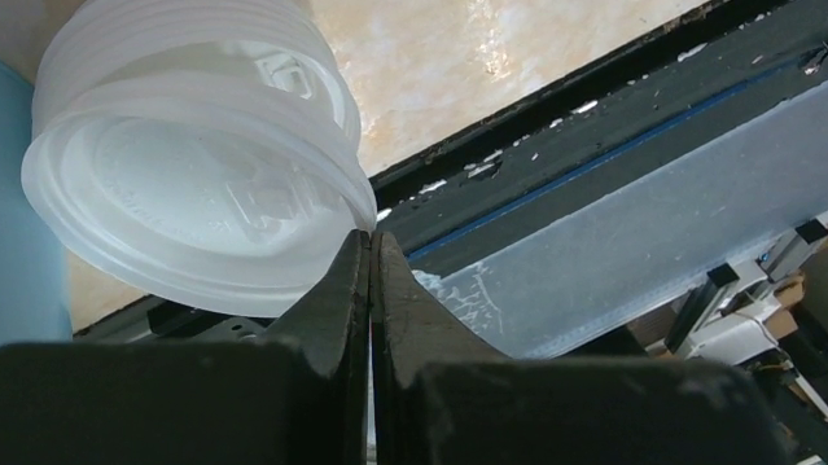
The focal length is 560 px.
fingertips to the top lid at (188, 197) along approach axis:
1.4 cm
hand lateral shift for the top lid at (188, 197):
5.1 cm to the left
